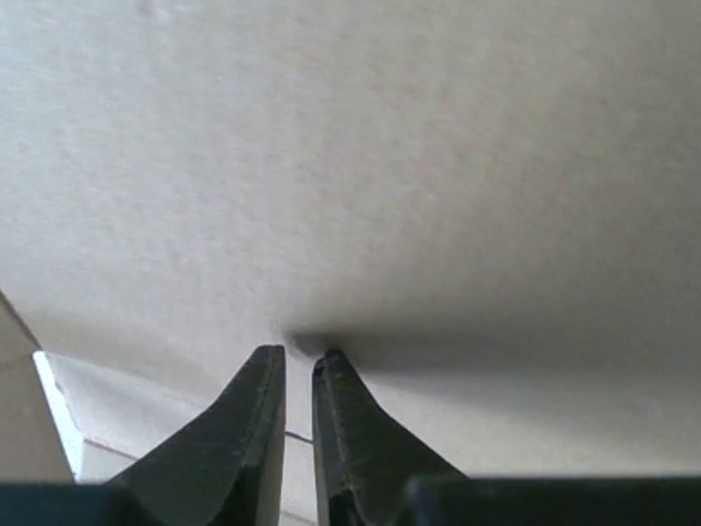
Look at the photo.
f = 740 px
[request] Checking: how far is point (453, 322) from my camera right now?
[a] 111 millimetres
[b] 310 millimetres
[c] 186 millimetres
[reply] [a] 111 millimetres
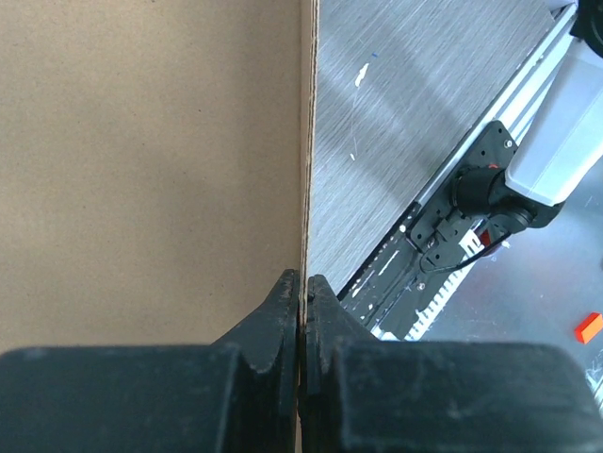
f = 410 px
[request] Checking: how far is point (138, 313) from my camera right now?
[a] 696 millimetres
[b] 350 millimetres
[c] 176 millimetres
[reply] [c] 176 millimetres
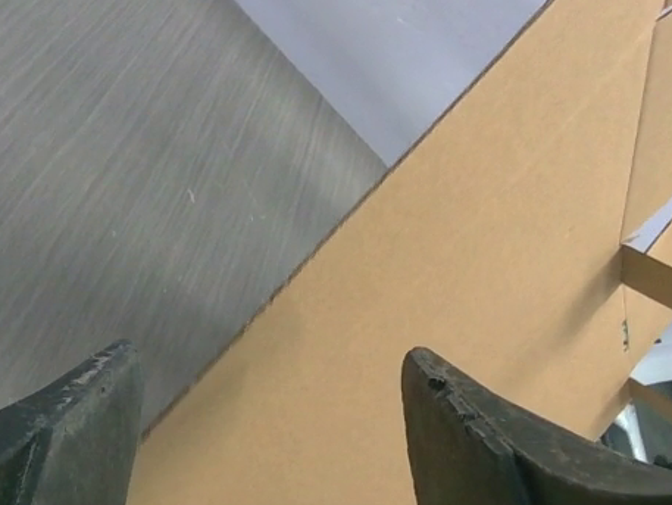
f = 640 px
[request] Checking: how far is point (53, 464) from my camera right now?
[a] 132 millimetres
[b] 84 millimetres
[reply] [b] 84 millimetres
